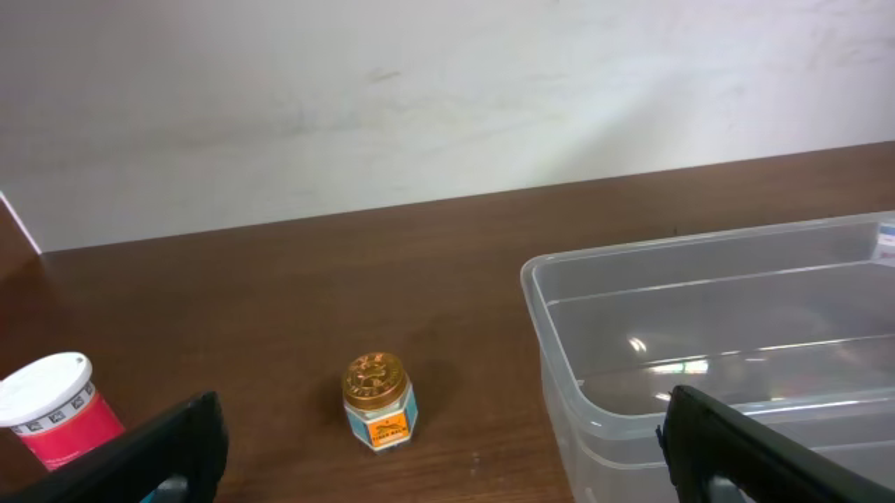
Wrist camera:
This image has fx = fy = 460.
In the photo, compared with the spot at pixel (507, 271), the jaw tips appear lower.
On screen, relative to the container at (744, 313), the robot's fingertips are lower.
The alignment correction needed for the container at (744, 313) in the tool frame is 8.6 inches to the right and 4.5 inches down.
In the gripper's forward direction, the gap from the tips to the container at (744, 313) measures 8.2 inches.
